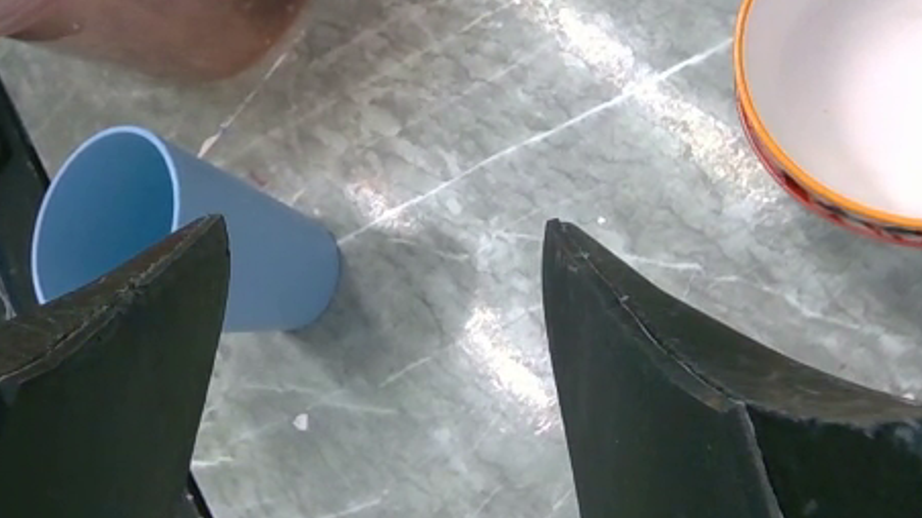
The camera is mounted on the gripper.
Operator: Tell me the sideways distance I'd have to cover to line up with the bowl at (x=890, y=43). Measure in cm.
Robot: Relative to the jaws, the side-to-side position of the bowl at (x=890, y=43) is 18 cm right.
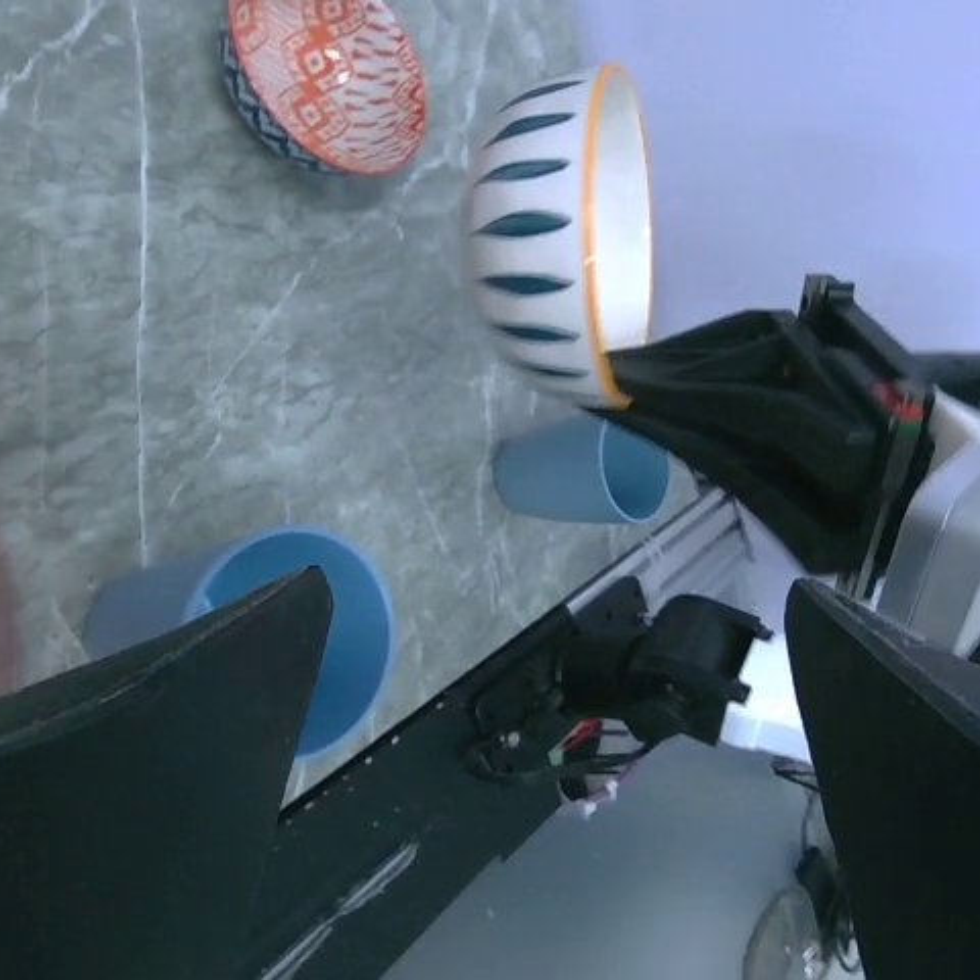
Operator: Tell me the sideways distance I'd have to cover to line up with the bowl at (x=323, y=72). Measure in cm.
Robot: Relative to the jaws, the side-to-side position of the bowl at (x=323, y=72) is 15 cm left.
